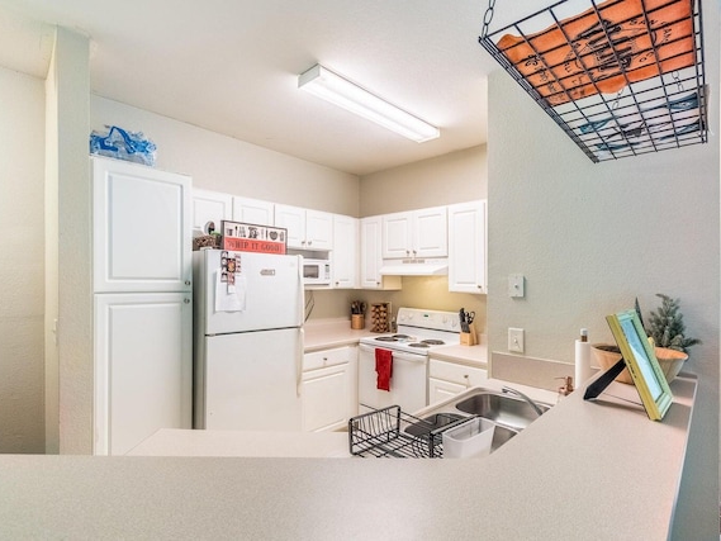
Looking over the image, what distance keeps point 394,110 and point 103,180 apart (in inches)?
72.8

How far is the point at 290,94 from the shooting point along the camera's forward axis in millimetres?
2373

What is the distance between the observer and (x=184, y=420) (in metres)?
2.34

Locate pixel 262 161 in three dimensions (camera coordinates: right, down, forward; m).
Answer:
(-0.92, -1.03, 3.42)

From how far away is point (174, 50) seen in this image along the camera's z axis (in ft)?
6.37

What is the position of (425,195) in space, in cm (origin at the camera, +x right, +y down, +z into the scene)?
(67, -77, 367)

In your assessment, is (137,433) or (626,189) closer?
(626,189)

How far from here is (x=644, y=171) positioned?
146cm

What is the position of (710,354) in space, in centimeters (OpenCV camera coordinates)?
(129, 31, 130)

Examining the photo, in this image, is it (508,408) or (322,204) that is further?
(322,204)

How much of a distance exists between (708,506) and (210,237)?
289cm

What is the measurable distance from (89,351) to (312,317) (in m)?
2.13

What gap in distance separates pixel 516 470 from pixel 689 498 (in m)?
1.34

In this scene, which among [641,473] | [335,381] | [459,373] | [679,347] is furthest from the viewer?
[335,381]

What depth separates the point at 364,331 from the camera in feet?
12.9

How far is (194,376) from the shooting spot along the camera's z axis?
2415 mm

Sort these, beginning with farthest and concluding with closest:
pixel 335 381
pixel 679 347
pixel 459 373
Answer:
pixel 335 381 → pixel 459 373 → pixel 679 347

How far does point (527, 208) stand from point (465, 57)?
0.88 meters

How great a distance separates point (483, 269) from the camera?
288cm

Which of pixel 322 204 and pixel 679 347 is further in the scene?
pixel 322 204

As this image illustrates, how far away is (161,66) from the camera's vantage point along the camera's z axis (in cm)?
211

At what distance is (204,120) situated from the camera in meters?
2.85

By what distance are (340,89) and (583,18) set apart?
1672 mm
